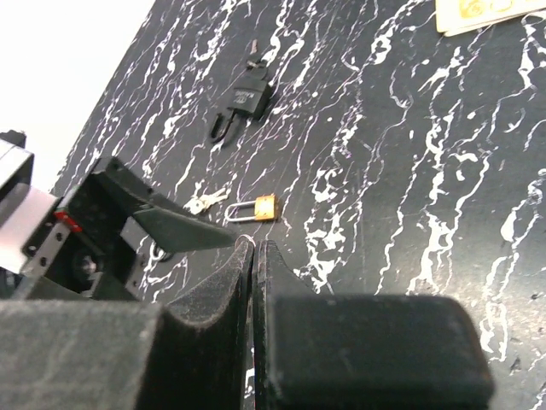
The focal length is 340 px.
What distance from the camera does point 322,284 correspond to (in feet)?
1.158

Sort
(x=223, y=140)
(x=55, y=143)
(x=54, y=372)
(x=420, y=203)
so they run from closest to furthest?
(x=54, y=372) → (x=420, y=203) → (x=223, y=140) → (x=55, y=143)

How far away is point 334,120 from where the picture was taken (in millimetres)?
416

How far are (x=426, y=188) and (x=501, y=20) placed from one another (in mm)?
206

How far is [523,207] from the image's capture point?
0.294m

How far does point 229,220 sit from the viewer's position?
43.3cm

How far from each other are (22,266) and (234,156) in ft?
1.013

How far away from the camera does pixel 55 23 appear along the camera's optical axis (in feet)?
2.060

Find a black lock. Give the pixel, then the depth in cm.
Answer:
(245, 98), 46.5 cm

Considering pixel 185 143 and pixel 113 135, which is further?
pixel 113 135

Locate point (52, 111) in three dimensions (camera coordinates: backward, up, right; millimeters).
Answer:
(-664, 193, -442)

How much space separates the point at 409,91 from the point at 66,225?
365 mm

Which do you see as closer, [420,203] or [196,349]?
[196,349]

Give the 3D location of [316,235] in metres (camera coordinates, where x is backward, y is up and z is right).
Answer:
(-0.376, -0.030, 0.047)

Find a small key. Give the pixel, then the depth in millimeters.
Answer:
[206,202], 465 millimeters

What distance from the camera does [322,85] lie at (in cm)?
44.3

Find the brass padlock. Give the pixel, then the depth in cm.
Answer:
(256,207), 41.1 cm

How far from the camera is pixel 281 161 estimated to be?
1.416 feet

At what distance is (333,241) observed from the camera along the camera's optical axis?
36.3 cm

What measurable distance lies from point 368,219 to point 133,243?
35.1 cm
